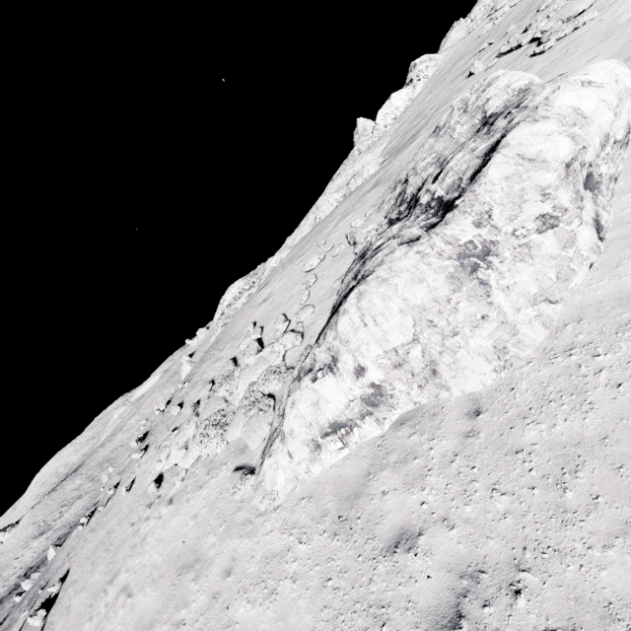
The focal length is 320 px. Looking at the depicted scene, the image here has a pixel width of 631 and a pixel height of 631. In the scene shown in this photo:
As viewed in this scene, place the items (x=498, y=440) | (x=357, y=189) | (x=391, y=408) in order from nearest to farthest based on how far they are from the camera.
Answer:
1. (x=498, y=440)
2. (x=391, y=408)
3. (x=357, y=189)

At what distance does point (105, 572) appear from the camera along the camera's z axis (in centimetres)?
970

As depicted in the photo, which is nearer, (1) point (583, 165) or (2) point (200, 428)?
(1) point (583, 165)

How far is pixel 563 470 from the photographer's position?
4031mm

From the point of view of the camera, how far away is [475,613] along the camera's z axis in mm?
3631

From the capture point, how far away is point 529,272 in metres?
5.58

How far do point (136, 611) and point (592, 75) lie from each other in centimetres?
1457

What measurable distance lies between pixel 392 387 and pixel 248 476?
4315 millimetres

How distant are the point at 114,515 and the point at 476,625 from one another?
13.6 meters

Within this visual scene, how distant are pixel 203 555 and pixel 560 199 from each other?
1027 centimetres

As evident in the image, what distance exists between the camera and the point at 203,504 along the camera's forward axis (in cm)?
847

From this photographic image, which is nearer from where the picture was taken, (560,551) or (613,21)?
(560,551)

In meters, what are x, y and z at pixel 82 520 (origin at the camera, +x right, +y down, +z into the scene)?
(-10.45, 9.17, 14.14)

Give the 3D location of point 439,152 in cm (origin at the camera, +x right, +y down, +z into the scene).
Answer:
(446, -588, 1138)

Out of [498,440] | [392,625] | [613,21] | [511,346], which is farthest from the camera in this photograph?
[613,21]

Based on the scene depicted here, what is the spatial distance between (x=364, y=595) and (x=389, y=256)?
586 centimetres

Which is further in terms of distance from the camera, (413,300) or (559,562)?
(413,300)

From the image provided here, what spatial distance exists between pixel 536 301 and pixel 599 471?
9.17ft

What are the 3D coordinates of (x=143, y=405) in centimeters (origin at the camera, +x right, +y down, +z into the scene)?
(-4308, 2259, 7900)

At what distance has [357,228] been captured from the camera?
1265 centimetres

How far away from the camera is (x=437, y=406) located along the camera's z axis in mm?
5848

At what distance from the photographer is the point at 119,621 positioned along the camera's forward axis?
7.57 m

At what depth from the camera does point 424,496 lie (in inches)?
195
